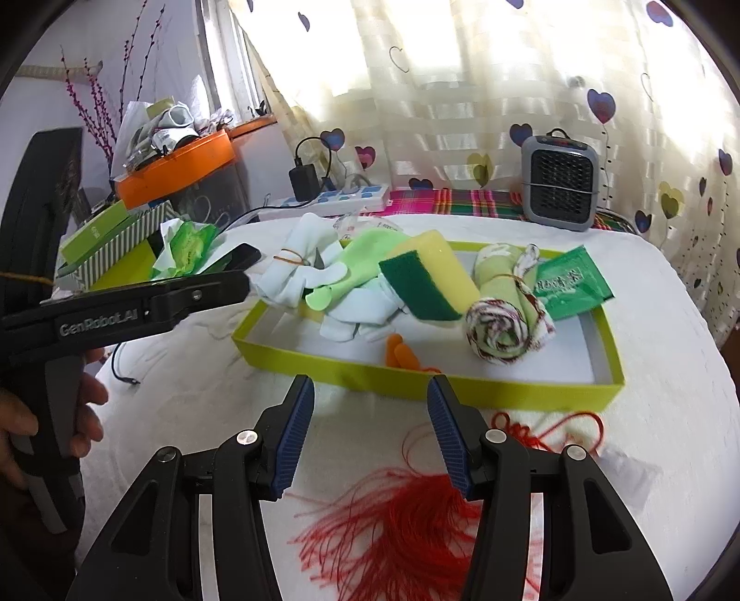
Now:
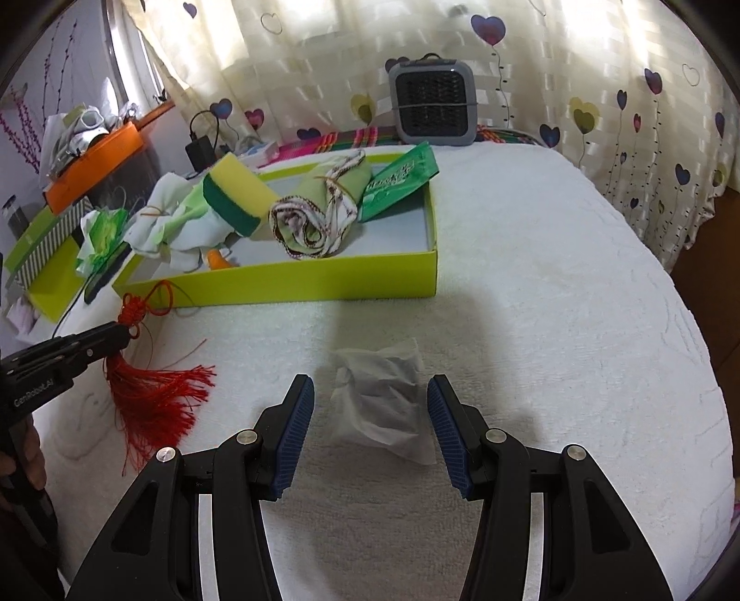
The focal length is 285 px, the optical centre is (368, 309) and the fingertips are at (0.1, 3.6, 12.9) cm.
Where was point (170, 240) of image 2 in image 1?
[331, 307]
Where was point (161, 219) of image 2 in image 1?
[302, 269]
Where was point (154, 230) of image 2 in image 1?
[293, 282]
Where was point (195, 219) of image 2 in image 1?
[361, 288]
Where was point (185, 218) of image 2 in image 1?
[350, 284]
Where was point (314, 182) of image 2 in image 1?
[507, 282]
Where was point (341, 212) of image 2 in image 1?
[542, 327]
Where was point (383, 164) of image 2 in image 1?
[543, 259]
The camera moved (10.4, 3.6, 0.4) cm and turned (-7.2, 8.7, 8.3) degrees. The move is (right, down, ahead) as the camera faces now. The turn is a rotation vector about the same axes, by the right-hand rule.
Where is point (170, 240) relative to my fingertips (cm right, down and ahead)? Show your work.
In image 1: (331, 307)
Lens distortion: too large to triangulate
Estimated depth ≈ 18.6 cm
Right of the camera ≈ -16.1 cm
Down from the camera ≈ -5.6 cm
From the fingertips = (right, down, depth) − fingertips = (-16.1, -5.6, 18.6) − (0.1, 3.6, 12.9) = (-16.2, -9.2, 5.7) cm
Would closing now pinch that exact spot? no
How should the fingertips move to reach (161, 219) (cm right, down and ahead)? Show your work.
In image 1: (302, 269)
Lens distortion: too large to triangulate
Estimated depth ≈ 20.7 cm
Right of the camera ≈ -19.6 cm
Down from the camera ≈ -8.6 cm
From the fingertips = (right, down, depth) − fingertips = (-19.6, -8.6, 20.7) − (0.1, 3.6, 12.9) = (-19.7, -12.2, 7.8) cm
Would closing now pinch that exact spot? no
